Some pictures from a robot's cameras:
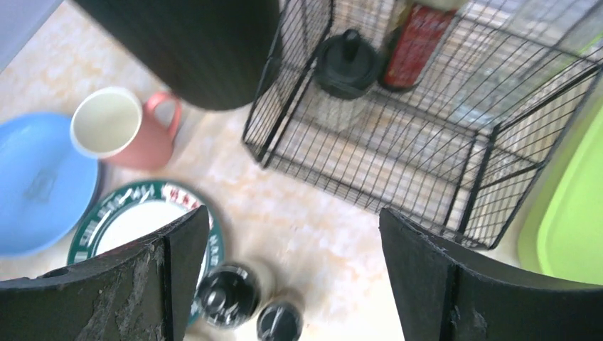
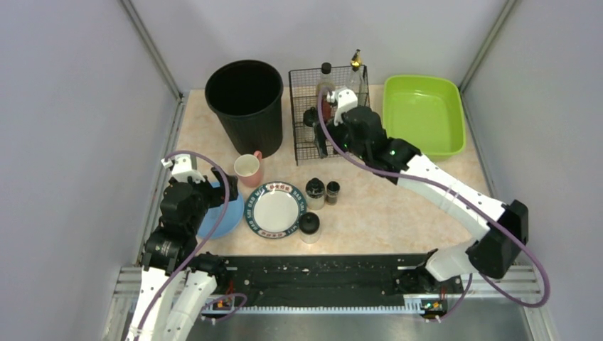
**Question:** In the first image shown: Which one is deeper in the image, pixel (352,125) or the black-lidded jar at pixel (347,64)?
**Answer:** Pixel (352,125).

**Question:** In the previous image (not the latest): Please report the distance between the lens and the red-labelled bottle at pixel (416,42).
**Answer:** 294 millimetres.

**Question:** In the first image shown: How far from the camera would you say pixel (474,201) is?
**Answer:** 357 millimetres.

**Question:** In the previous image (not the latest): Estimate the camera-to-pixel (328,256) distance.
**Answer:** 387 millimetres.

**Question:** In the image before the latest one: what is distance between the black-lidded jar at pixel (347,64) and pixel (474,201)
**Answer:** 220 millimetres.

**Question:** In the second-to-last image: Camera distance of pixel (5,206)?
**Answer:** 423 millimetres.

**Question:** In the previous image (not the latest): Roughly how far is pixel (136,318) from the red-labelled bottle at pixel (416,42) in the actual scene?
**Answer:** 310 millimetres.

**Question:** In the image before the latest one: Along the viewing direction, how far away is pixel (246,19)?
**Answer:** 293 millimetres.

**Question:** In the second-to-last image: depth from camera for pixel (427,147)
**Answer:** 414 millimetres.

